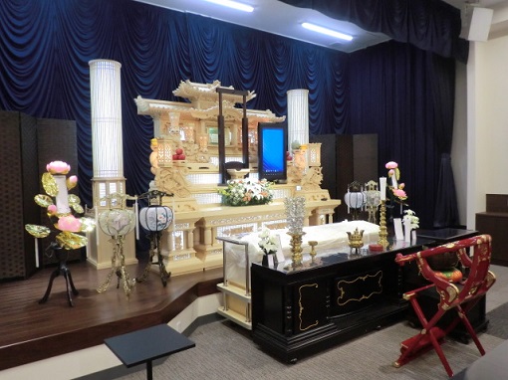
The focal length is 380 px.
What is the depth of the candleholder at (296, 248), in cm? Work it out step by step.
Opposite edges: (296, 232), (297, 267)
Physical size ≈ 29.4 cm
Size in pixels = √((297 − 296)² + (267 − 232)²) = 35 px
Distance from the camera = focal length × physical size ÷ size in pixels = 380 × 29.4 ÷ 35 = 319.2 cm
